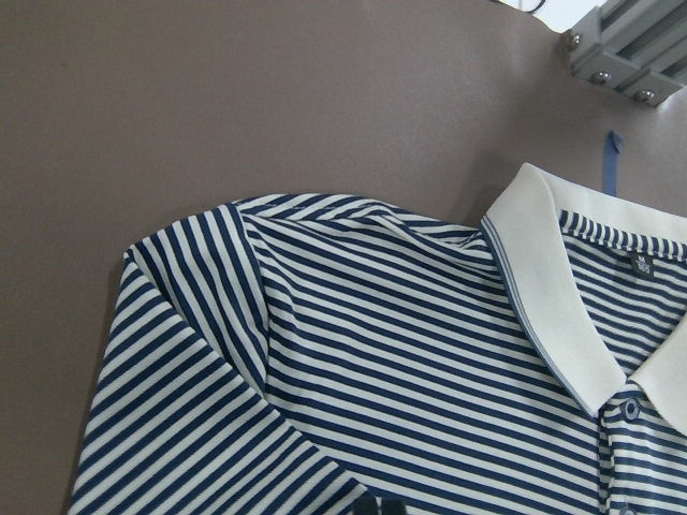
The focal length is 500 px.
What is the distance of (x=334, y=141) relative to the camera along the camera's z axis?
0.766 feet

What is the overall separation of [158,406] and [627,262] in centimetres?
23.9

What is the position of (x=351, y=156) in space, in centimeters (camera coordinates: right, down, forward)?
(0.4, -4.9, 23.4)

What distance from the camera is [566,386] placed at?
21.9 centimetres

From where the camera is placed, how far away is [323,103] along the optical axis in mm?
236

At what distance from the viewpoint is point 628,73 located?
282mm

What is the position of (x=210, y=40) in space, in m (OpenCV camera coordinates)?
(-0.060, -0.100, 0.226)

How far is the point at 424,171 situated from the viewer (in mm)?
245

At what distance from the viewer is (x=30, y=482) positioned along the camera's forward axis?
0.164 m

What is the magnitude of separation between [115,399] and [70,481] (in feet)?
0.099

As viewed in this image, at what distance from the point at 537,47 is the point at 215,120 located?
193 millimetres

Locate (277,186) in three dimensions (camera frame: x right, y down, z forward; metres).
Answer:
(-0.029, -0.033, 0.219)

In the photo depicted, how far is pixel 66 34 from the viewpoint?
206 mm

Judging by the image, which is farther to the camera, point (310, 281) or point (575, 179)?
point (575, 179)

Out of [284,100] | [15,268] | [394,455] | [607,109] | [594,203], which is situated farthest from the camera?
[607,109]

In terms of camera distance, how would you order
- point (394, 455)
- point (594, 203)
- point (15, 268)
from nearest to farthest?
point (15, 268)
point (394, 455)
point (594, 203)

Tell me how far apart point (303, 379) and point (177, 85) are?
0.136 meters

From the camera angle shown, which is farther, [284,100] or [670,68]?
[670,68]

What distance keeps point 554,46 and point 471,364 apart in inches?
7.78

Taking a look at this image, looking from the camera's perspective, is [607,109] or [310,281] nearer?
[310,281]

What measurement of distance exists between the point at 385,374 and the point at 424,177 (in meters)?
0.098

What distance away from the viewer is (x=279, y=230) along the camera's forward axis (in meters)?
0.207

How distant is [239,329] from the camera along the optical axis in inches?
7.44
